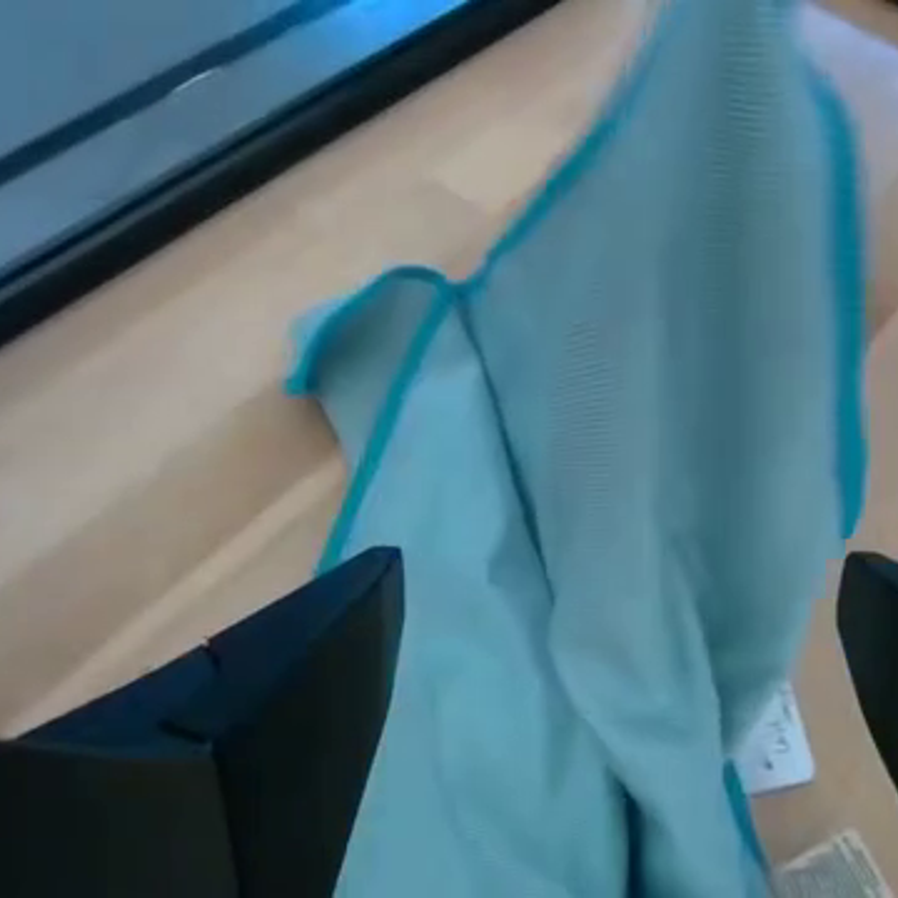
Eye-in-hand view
### Distance from the jaw tips to the light blue towel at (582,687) along the approach axis?
4.9 inches.

### For pointing straight at the light blue towel, is the needed shift up or down in the camera frame?
Down.

